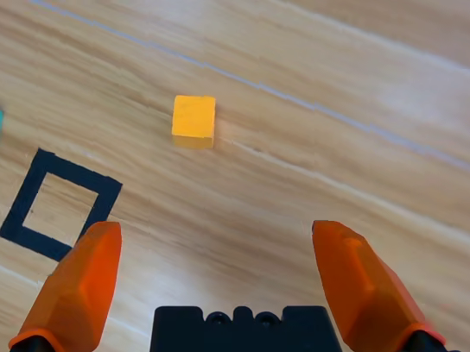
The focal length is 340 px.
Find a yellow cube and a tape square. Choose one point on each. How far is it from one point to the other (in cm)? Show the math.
Yellow cube: pixel (193, 119), depth ≈ 32.1 cm
Tape square: pixel (60, 204), depth ≈ 35.9 cm
Offset in the image plane ≈ 16.2 cm
Depth offset = 35.9 − 32.1 = 3.8 cm
Distance = √(offset in the image plane² + depth offset²) = √(16.2² + 3.8²) = 16.6 cm
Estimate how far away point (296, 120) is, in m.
0.356
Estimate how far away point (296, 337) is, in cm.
7.5
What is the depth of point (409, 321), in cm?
9.1
